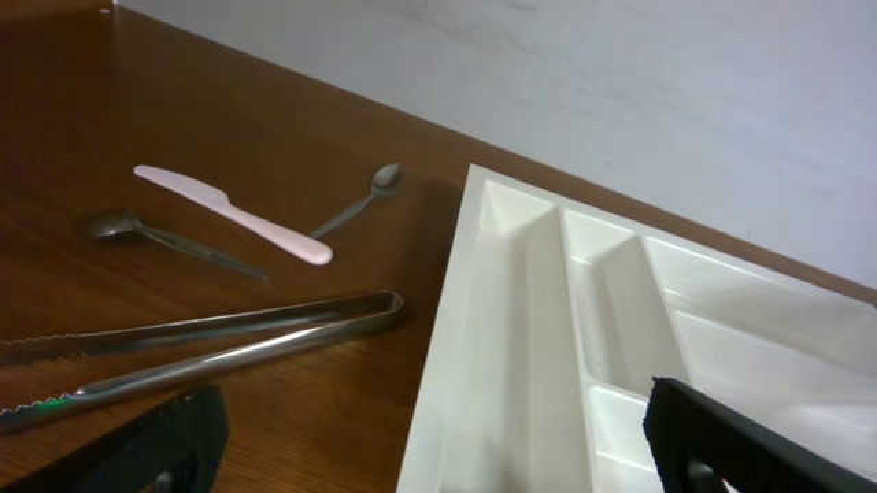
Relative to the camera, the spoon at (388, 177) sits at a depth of forty-six centimetres.
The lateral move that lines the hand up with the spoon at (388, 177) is five centimetres to the left.
